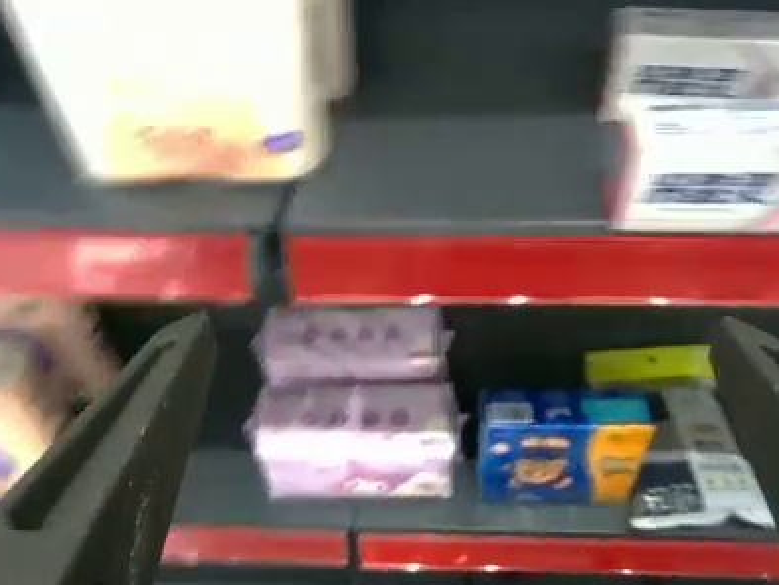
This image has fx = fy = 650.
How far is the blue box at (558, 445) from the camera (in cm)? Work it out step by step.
Real span ≈ 15.8 cm
Opposite edges: (481, 444), (645, 448)
Span in the image = √((645 - 481)² + (448 - 444)²) = 164 px
Distance = focal length × real span / span in the image = 650 × 15.8 / 164 = 62.6 cm
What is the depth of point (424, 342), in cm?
70.2
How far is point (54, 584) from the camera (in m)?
0.071
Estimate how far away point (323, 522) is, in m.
0.677
